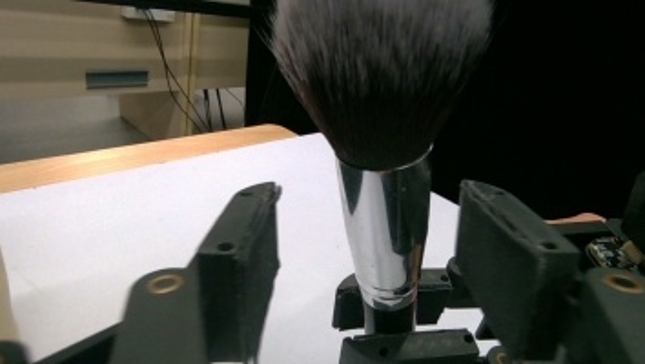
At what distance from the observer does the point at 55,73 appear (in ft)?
4.218

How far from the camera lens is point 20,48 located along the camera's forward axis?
3.902 ft

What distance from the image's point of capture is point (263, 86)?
4.860ft

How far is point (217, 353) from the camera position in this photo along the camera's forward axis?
0.076 meters

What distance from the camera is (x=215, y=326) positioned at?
7.4 centimetres

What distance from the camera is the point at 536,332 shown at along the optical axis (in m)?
0.076

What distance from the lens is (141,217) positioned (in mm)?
365

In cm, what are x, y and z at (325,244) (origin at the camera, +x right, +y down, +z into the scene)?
(0.3, 6.1, 38.4)

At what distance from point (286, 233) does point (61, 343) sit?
20.0 cm

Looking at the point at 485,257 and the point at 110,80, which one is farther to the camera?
the point at 110,80

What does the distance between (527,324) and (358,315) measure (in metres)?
0.071

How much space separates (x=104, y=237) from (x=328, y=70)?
0.332m

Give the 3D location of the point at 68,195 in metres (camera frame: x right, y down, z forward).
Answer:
(-0.238, 0.013, 0.371)

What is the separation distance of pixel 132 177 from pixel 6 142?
1.598m

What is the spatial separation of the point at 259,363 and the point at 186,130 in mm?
1605

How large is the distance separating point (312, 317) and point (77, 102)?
2.250m

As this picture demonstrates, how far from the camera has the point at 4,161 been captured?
1479 millimetres

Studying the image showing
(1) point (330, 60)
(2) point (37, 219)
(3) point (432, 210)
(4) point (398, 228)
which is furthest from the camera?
(3) point (432, 210)

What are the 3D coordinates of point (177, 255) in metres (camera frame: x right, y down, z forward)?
(-0.120, 0.062, 0.329)

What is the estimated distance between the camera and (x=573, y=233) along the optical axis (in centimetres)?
15.6

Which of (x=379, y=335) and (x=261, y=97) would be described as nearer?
(x=379, y=335)

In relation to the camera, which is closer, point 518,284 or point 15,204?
point 518,284

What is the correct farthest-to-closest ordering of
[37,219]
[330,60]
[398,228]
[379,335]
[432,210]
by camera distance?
[432,210]
[37,219]
[379,335]
[398,228]
[330,60]
